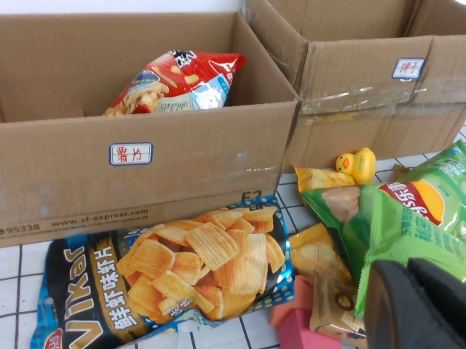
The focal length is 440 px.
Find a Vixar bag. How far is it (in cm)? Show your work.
Pixel: (182, 275)
Opposite edges: (38, 303), (289, 252)
Apparent size = sqrt((289 - 38)**2 + (303 - 252)**2) = 256 px
Physical size ~ 23.3 cm
Depth = focal length * physical size / apparent size = 440 * 23.3 / 256 = 40.0 cm
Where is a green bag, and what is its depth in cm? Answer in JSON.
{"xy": [408, 211], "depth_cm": 39.8}
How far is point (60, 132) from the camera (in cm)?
36.9
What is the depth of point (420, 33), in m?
0.65
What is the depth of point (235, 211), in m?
0.42
